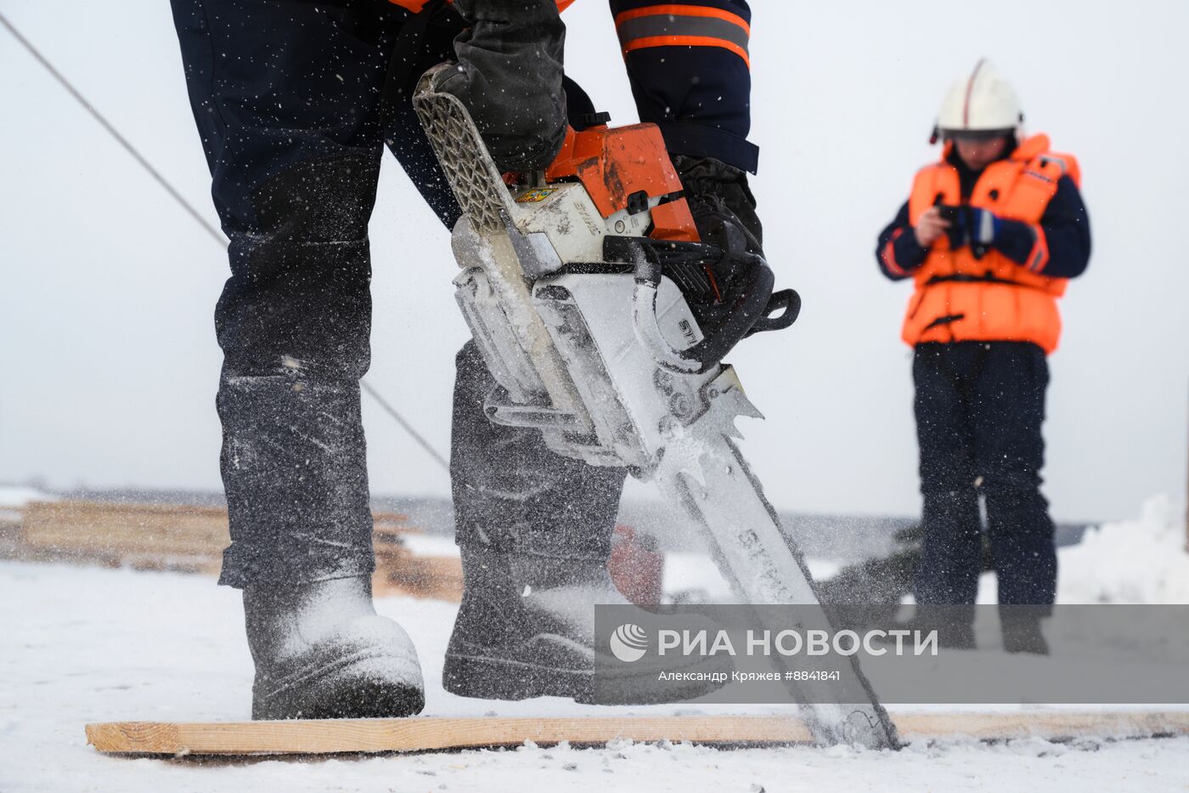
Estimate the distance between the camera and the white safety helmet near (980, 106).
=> 3.65 m
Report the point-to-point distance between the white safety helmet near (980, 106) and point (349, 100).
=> 2.16 m
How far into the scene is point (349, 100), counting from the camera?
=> 1.98 m
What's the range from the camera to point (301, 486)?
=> 1.92 m
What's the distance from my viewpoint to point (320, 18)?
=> 1.95 m
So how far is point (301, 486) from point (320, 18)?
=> 0.64 m
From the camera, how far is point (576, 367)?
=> 1.84 m
